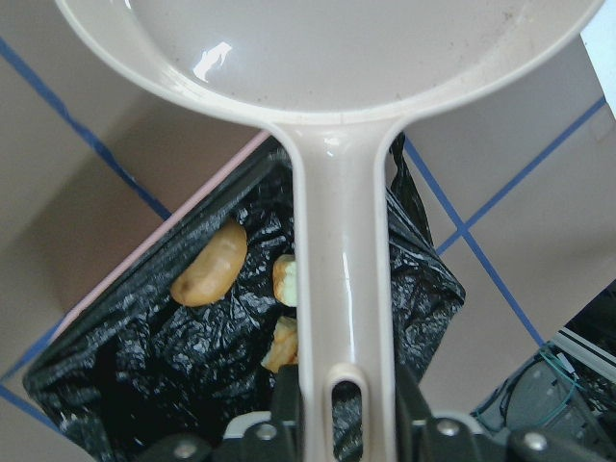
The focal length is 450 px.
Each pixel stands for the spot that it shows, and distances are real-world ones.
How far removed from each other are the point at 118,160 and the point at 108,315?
14.4 cm

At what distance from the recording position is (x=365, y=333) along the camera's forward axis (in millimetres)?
146

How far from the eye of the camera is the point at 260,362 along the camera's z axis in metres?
0.457

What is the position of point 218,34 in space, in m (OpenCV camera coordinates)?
(-0.040, -0.087, 0.199)

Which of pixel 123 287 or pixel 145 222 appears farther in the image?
pixel 145 222

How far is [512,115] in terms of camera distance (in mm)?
496

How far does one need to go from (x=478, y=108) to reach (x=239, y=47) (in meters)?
0.361

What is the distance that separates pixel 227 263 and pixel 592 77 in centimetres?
46.3

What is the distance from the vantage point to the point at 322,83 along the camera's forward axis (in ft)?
0.654

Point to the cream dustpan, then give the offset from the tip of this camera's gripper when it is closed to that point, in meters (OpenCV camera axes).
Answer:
(337,58), offset (0.000, -0.135, 0.039)

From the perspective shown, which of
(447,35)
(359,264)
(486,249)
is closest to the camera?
(359,264)

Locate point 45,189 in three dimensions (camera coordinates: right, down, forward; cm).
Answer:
(-22.9, -3.6, 38.7)

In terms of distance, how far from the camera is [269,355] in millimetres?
456

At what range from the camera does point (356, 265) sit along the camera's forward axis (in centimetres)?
14.9

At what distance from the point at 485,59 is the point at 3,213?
0.394 m

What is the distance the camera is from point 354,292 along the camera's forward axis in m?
0.149

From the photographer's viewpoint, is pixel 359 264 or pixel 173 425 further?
pixel 173 425

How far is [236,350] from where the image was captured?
0.441 meters

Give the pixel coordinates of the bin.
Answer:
[193, 203]
